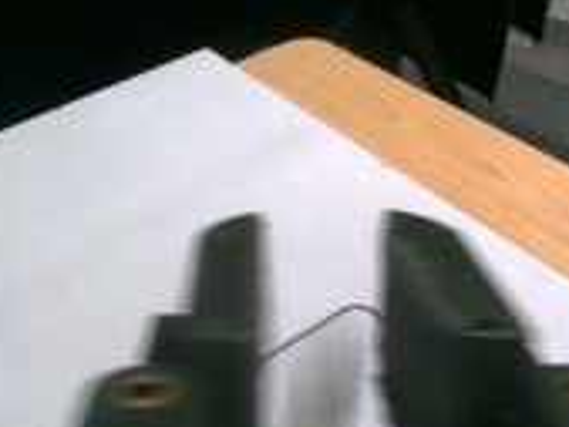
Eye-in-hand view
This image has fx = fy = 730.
[INFO] the spot at pixel (79,139)-to-spot at pixel (409,75) depth gap: 103.3 cm
[INFO] the spot at pixel (79,139) ↔ the spot at pixel (409,65) distance: 111.5 cm
[INFO] distance camera to the spot at pixel (409,65): 149.2 cm
